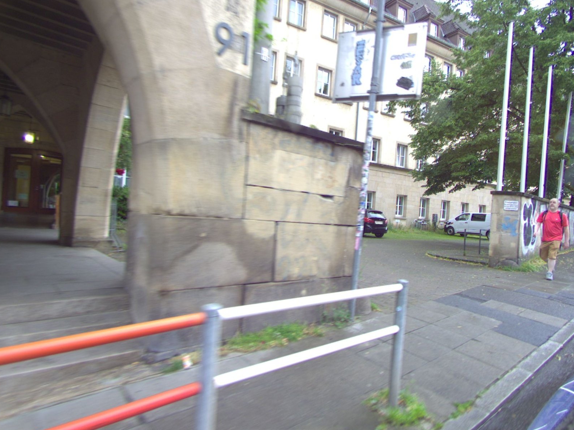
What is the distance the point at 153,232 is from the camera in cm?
302

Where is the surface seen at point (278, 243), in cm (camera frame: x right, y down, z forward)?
(-9, 29, 379)

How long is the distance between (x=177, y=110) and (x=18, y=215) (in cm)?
1225

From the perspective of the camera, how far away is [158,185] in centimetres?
298

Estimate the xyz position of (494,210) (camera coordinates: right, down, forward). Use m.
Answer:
(5.31, -0.12, 9.18)

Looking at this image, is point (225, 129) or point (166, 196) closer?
point (166, 196)

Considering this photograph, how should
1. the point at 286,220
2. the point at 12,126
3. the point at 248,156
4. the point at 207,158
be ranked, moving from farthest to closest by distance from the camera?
the point at 12,126
the point at 286,220
the point at 248,156
the point at 207,158

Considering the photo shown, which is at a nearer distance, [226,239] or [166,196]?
[166,196]

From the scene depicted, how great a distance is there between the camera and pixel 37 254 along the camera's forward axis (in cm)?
525

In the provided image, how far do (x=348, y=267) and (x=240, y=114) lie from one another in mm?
5724

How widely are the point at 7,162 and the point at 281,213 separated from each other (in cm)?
1513

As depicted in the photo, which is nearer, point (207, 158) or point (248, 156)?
point (207, 158)

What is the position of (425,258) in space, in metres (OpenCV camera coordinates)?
(3.95, 1.21, 10.28)

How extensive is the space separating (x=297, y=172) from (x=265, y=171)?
0.44 m

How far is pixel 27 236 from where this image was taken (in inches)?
299

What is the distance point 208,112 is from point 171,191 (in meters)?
0.77

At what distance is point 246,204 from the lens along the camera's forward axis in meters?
3.49

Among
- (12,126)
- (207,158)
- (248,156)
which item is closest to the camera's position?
(207,158)

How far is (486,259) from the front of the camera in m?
9.82

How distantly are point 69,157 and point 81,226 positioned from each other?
1315 mm

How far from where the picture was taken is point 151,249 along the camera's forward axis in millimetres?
3055

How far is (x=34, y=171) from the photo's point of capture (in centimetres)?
1450

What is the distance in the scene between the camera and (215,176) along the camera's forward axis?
10.6 feet
